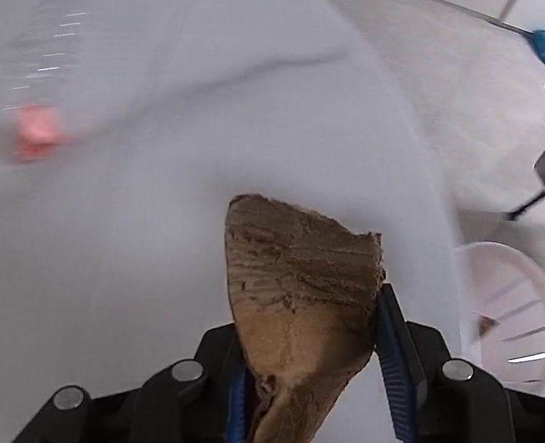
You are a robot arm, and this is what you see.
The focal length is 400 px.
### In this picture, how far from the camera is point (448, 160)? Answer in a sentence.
I'd estimate 49.6 in.

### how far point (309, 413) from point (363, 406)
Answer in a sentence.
The distance is about 5.1 in.

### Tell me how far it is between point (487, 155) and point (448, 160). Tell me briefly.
Roughly 7.7 in in a straight line.

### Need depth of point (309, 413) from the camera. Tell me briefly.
Maybe 3.6 in.

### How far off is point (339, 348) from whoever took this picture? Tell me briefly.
Somewhere near 3.8 in.

